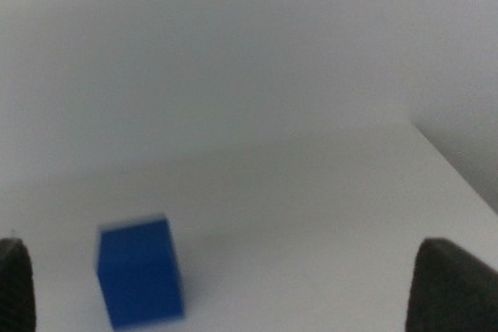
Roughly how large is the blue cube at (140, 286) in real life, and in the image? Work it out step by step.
Real span ≈ 6.8 cm
Opposite edges: (128, 225), (148, 321)
Span in pixels = √((148 - 128)² + (321 - 225)²) = 98 px
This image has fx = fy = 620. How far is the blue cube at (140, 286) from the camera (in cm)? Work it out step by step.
Depth = focal length · real span / span in pixels = 620 · 6.8 / 98 = 43.0 cm
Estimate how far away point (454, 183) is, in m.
0.534
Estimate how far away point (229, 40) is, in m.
0.607
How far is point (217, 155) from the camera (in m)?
0.650
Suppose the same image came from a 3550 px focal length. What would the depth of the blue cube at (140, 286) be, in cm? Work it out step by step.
Depth = focal length · real span / span in pixels = 3550 · 6.8 / 98 = 246.3 cm
